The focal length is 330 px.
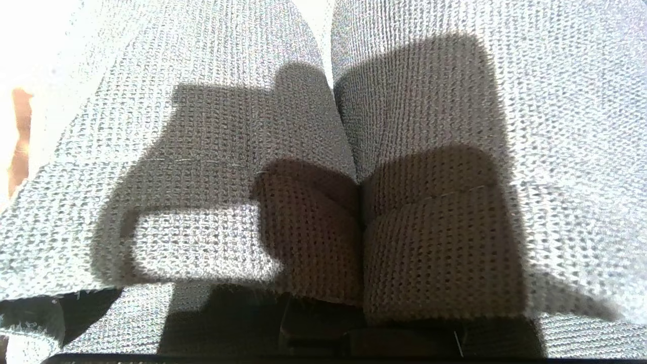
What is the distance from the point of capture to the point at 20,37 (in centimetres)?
45.4

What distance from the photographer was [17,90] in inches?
18.70
